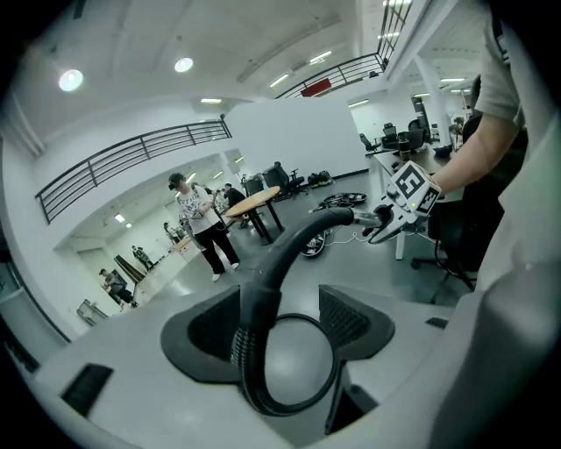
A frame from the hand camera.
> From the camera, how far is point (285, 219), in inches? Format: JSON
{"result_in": 111.7}
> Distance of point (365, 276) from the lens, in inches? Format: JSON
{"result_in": 40.4}
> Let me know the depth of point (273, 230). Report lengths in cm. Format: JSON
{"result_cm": 263.0}
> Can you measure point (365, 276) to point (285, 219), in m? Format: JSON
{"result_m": 2.000}
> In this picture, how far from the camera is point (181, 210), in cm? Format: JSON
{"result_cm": 155.3}
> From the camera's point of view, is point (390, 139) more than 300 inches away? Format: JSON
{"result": false}
